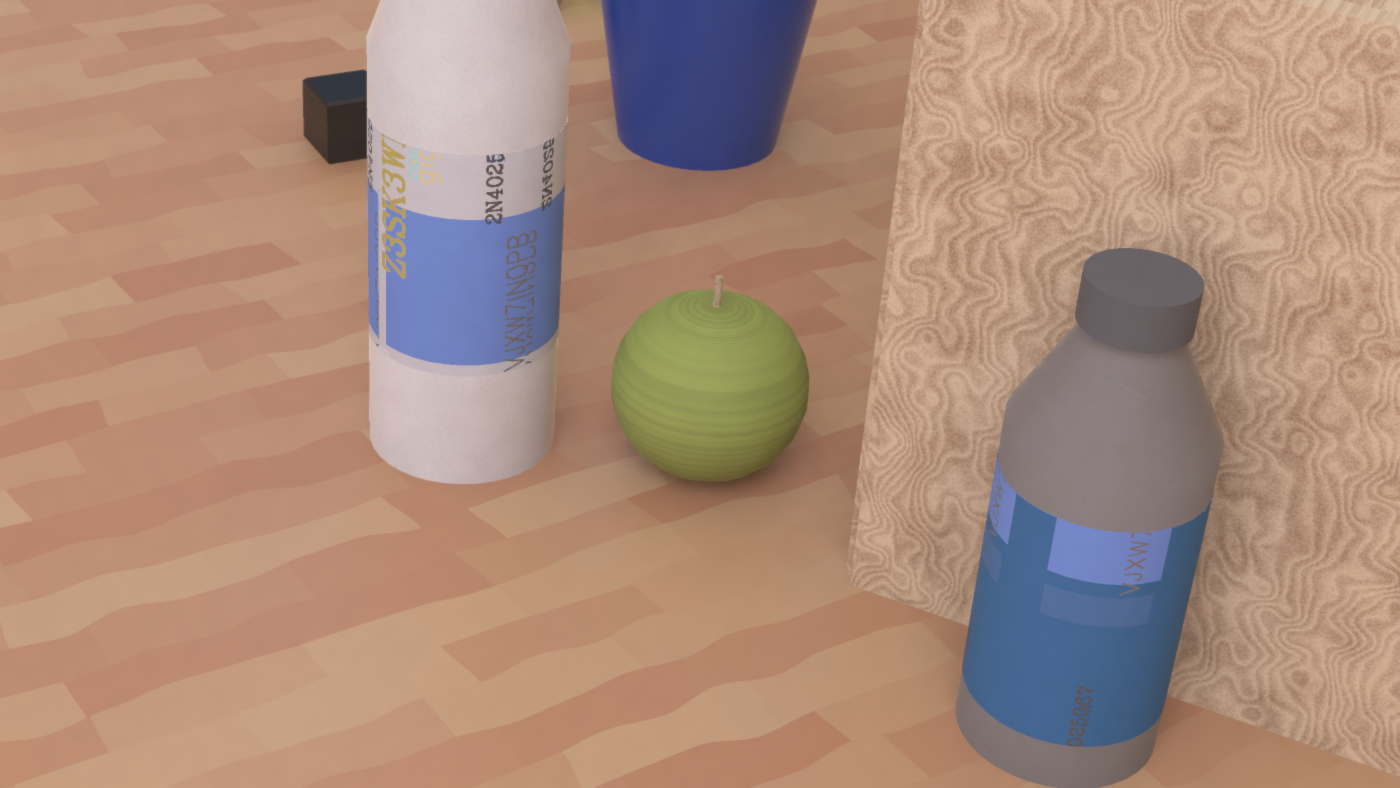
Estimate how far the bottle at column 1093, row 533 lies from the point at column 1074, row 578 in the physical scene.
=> 1.5 centimetres
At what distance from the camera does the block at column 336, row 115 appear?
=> 88.3 centimetres
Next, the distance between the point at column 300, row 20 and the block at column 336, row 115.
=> 14.9 centimetres
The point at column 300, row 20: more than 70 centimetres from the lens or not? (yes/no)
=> yes
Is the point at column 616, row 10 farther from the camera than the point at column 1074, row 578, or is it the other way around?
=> the point at column 616, row 10
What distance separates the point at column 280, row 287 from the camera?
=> 80.8 centimetres
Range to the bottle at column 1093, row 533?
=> 56.4 centimetres
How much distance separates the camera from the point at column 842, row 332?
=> 80.9 centimetres
